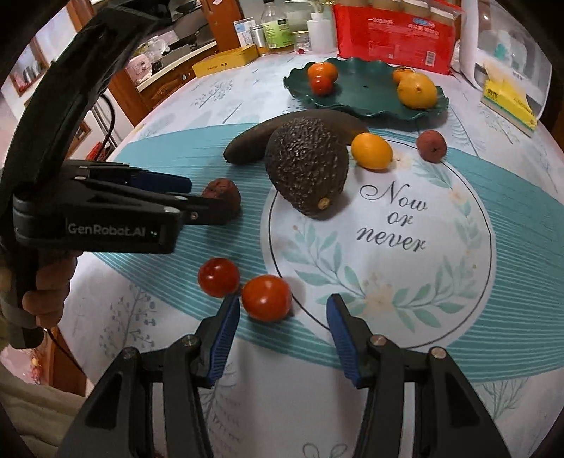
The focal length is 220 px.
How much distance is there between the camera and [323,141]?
123mm

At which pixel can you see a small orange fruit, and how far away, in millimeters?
(373, 152), 153 millimeters

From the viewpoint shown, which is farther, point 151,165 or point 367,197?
point 151,165

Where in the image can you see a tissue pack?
(508,101)

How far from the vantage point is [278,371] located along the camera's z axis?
115 mm

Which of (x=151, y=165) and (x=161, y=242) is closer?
(x=161, y=242)

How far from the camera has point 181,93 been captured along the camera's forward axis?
0.426 meters

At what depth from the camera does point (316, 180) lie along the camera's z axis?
127mm

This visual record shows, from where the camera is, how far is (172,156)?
253 millimetres

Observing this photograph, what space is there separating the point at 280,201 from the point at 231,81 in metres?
0.394

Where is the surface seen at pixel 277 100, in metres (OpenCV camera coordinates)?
(-0.008, -0.208, 0.268)

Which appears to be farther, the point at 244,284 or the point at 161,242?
the point at 244,284

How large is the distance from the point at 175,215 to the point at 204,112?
32.2cm

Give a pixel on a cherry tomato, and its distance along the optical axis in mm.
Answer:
[267,297], 115 mm

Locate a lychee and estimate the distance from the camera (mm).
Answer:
(431, 146), 149 mm

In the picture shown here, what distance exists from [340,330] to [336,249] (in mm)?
68

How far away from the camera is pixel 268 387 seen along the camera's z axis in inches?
4.36

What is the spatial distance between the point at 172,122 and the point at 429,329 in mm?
466

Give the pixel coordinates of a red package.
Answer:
(395, 39)

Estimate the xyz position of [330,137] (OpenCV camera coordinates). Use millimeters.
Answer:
(31, -68, 125)

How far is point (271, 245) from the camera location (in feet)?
0.515

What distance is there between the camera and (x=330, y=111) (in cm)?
17.9

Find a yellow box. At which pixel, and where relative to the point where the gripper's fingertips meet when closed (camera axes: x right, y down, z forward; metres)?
(225, 61), offset (-0.163, -0.545, 0.300)
